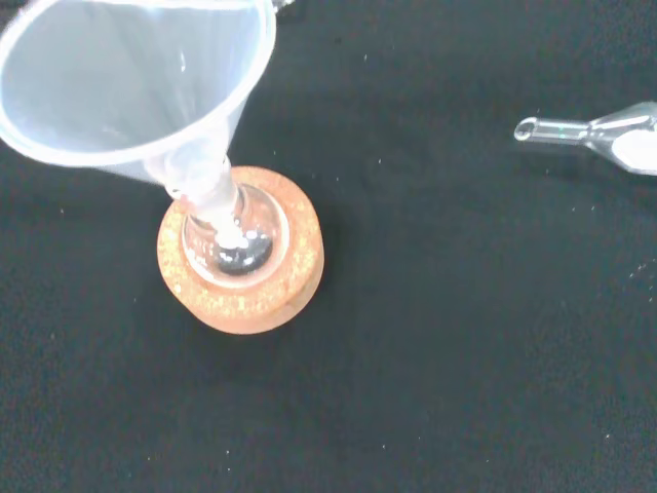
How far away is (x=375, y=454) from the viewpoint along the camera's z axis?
29.1 cm

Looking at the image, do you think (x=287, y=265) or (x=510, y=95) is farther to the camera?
(x=510, y=95)

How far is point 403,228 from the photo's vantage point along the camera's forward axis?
1.088ft

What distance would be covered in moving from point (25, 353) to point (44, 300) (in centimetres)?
2.8

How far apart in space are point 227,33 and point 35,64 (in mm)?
60

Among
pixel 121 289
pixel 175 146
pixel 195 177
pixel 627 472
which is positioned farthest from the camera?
pixel 121 289

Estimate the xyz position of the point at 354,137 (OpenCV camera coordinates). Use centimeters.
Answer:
(1.3, -6.2, 35.3)

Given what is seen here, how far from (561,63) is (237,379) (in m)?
0.253

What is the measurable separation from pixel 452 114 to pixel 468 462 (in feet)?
0.610

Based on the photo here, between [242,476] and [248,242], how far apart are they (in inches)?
4.24

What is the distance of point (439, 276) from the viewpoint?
0.321 m

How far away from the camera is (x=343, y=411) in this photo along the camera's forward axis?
0.299 meters

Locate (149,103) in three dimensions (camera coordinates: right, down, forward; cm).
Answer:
(-6.5, -5.2, 22.7)

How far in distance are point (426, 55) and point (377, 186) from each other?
9.0 cm

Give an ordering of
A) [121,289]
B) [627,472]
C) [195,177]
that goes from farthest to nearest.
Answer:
1. [121,289]
2. [627,472]
3. [195,177]

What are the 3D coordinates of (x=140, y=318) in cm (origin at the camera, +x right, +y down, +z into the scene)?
(-9.7, 3.6, 32.1)

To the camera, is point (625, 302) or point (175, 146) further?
point (625, 302)

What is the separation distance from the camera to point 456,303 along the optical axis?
1.035 feet

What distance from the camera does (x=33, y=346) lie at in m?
0.318

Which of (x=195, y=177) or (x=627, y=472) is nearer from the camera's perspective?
(x=195, y=177)

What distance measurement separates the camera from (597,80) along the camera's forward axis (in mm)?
358

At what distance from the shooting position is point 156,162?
0.188m

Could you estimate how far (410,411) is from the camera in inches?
11.72
